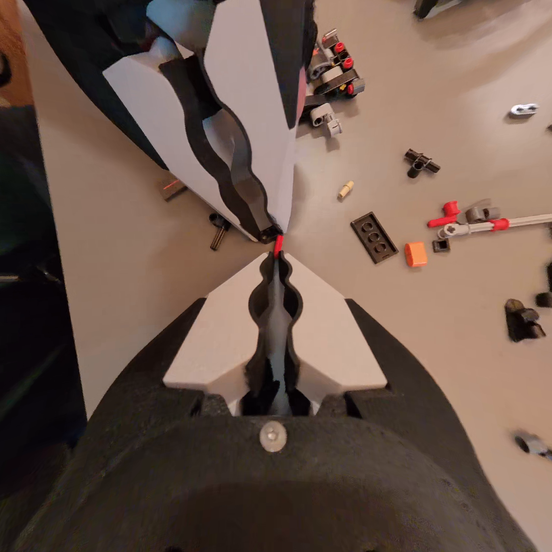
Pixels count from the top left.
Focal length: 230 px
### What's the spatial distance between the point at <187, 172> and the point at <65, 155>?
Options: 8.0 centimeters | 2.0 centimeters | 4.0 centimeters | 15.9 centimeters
15.9 centimeters

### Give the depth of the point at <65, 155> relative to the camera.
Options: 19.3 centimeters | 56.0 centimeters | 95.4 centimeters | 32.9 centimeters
19.3 centimeters

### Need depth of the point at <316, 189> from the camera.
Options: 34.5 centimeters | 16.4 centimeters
16.4 centimeters

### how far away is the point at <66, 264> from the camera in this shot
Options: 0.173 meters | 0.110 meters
0.173 meters

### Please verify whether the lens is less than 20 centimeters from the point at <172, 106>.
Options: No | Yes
Yes

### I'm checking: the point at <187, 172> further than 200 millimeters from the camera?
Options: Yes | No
No

